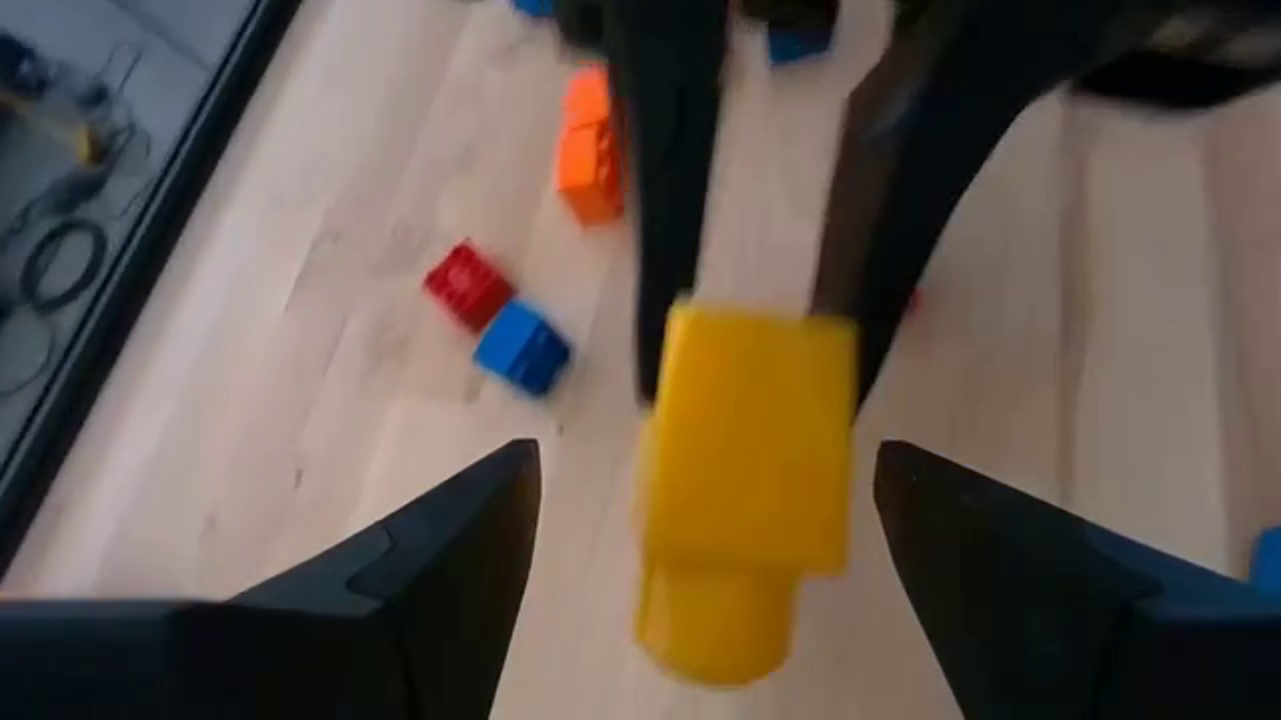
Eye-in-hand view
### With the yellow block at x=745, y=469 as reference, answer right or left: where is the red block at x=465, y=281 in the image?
left

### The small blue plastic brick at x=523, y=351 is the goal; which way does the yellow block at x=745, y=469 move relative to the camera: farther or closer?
farther

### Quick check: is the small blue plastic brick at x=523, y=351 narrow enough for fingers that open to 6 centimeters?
Yes.

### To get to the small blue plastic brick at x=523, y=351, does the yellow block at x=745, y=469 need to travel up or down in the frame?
up

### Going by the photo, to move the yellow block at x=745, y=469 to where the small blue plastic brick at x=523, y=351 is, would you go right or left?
left

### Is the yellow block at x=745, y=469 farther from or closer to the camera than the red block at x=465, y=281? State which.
closer

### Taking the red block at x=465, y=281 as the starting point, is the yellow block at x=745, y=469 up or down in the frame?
down

